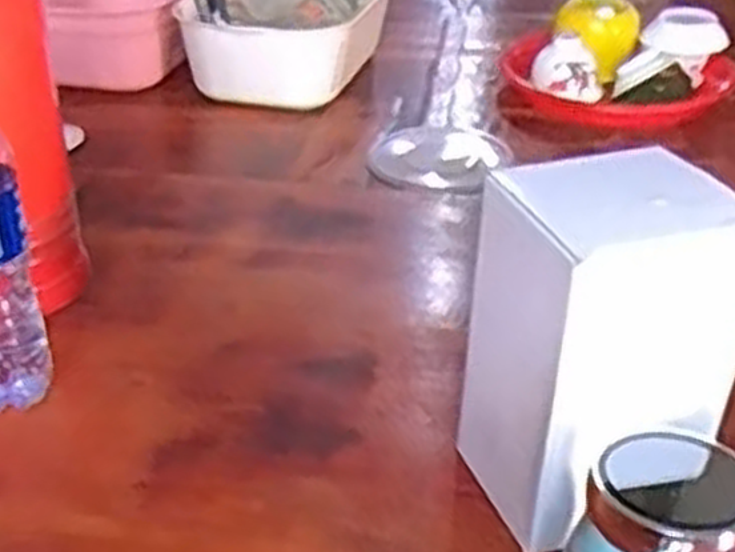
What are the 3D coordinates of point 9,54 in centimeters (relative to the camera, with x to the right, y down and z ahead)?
(-25.3, -15.6, 72.1)

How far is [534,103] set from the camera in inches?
48.74

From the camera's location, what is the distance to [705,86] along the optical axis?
4.044ft

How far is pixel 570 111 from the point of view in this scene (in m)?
1.24

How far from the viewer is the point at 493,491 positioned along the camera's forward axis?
2.020 feet

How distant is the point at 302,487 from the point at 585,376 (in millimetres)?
202

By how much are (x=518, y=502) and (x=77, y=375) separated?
0.34 metres

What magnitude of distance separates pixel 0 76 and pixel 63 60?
554mm

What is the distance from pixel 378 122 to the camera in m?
1.23

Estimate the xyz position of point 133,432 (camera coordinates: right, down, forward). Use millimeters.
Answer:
(-162, 108, 695)

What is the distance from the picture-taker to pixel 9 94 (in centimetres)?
73.5

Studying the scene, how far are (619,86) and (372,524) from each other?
745mm

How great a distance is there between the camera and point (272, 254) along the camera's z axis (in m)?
0.92

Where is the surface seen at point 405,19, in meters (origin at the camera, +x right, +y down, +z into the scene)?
(0.046, -0.357, 1.516)

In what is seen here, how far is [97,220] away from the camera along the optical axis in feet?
3.12

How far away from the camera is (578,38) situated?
1.23m

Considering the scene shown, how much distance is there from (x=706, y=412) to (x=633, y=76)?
702 mm
